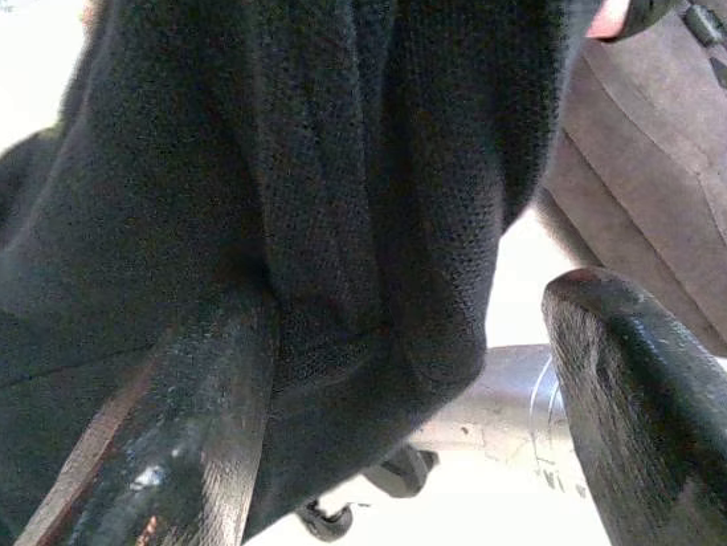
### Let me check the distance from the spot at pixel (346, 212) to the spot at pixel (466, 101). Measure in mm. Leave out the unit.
24

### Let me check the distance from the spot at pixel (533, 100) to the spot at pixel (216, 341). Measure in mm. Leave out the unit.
53

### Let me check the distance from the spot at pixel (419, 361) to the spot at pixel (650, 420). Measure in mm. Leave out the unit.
44

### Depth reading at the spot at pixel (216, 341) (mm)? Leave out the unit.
73

